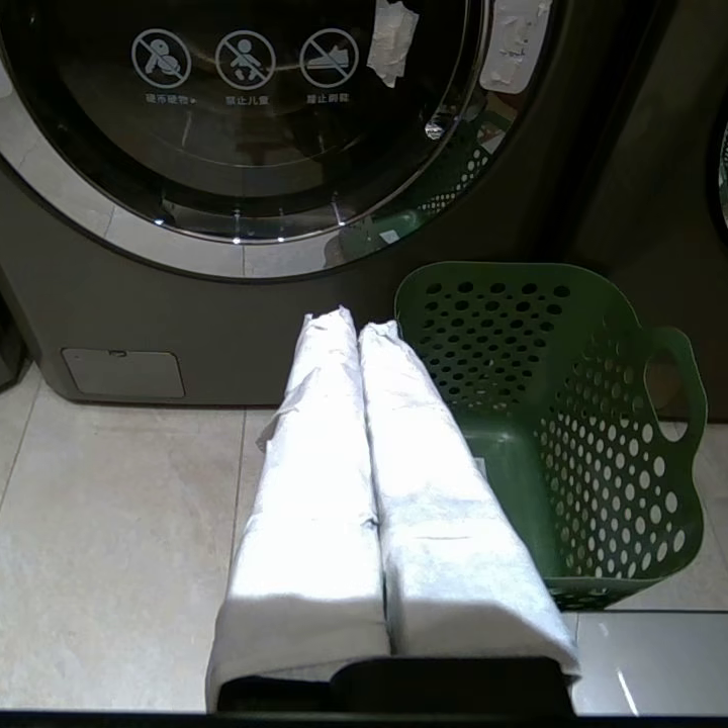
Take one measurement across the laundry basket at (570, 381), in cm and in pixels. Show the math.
Actual span ≈ 36.5 cm
Opposite edges: (503, 264), (679, 569)
Span in pixels = √((679 - 503)² + (569 - 264)²) = 352 px
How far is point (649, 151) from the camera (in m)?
0.65
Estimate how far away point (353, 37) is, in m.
0.57
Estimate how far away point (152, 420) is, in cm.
101.6
